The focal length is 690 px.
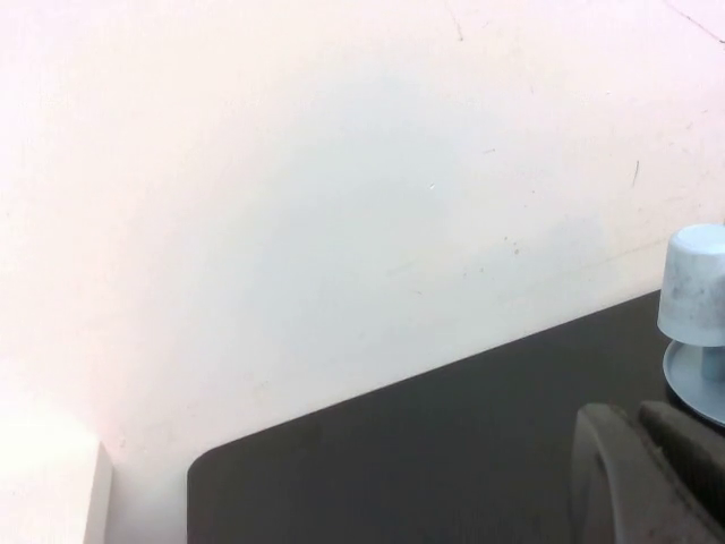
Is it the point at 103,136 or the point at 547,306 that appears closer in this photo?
the point at 103,136

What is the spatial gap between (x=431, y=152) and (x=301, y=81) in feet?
0.512

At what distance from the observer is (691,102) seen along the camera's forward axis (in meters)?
0.778

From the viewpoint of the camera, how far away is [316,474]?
2.282 ft

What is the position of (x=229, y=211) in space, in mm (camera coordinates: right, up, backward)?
(-134, 67, -678)

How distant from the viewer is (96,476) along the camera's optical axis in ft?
2.365

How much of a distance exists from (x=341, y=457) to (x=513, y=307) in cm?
28.1

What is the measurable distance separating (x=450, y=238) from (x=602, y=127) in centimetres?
20.6

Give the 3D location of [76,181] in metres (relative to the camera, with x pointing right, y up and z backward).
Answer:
(-0.261, 0.088, -0.626)

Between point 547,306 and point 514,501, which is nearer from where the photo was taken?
point 514,501

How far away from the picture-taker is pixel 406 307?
31.08 inches

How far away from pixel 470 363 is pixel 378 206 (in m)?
0.224

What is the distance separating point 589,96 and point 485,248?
196 mm

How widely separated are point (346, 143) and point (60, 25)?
0.872 feet

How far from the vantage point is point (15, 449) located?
738 millimetres

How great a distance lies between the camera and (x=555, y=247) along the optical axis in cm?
81.4

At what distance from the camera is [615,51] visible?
728mm

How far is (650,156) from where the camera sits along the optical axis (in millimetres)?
796

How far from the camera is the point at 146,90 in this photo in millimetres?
603

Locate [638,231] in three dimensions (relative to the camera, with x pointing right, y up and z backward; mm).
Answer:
(327, 57, -833)
